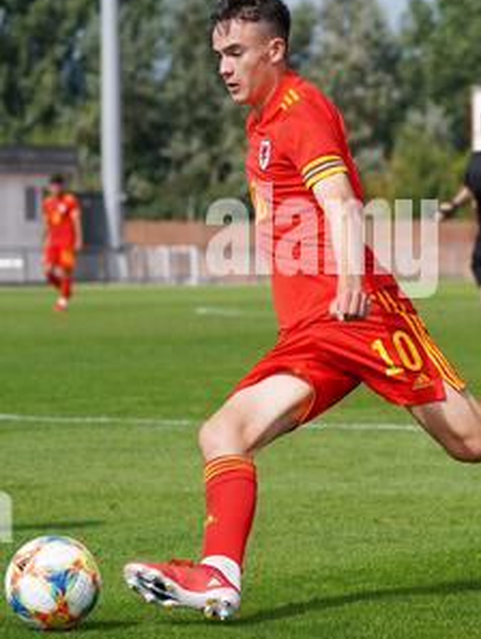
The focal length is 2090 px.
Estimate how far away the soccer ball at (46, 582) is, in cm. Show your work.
Edge pixels: (3, 582), (100, 582)
Actual span: about 30.6 cm
Span in pixels = 100 - 3 = 97 px
Depth = focal length * actual span / span in pixels = 2090 * 30.6 / 97 = 659.3 cm
